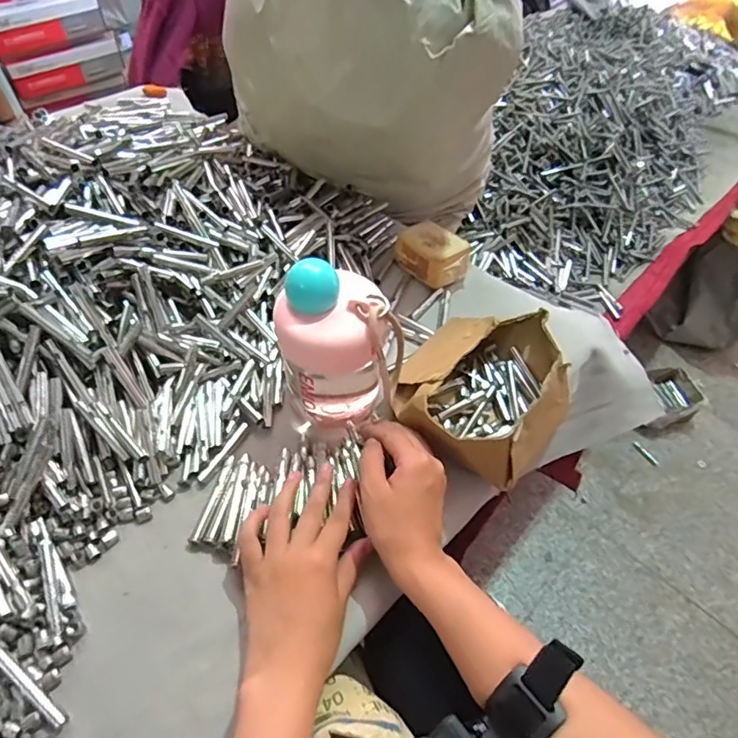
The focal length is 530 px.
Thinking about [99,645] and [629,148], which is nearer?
[99,645]

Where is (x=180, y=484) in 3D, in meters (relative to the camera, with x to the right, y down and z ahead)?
(-0.162, 0.099, 0.454)

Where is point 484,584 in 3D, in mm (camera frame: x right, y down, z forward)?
(228, 425, 1047)

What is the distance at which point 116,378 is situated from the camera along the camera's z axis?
47.5 cm

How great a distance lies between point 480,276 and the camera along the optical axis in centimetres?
63.9

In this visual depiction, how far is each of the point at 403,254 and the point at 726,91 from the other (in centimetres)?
151.4

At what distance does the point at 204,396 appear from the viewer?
1.624ft

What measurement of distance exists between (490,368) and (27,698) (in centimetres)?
45.5

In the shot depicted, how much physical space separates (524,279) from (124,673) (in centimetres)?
80.1

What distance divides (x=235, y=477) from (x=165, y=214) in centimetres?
29.5

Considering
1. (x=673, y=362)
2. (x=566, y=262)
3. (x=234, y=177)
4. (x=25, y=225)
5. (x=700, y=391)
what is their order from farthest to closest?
(x=673, y=362)
(x=700, y=391)
(x=566, y=262)
(x=234, y=177)
(x=25, y=225)

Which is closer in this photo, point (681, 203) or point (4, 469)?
point (4, 469)

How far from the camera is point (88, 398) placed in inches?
18.14

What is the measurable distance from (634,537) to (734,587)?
211mm

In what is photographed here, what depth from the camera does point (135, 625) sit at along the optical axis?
0.383m

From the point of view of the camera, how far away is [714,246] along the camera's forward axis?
1.371m

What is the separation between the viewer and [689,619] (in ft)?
3.436

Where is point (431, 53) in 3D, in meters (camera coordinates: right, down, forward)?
(0.055, -0.276, 0.464)

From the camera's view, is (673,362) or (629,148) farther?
(673,362)

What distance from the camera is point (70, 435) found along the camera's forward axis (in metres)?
0.444

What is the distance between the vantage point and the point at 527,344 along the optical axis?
55.3 cm

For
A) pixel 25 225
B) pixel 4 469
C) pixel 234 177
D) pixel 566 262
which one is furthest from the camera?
pixel 566 262

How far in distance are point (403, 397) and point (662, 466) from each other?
1051mm
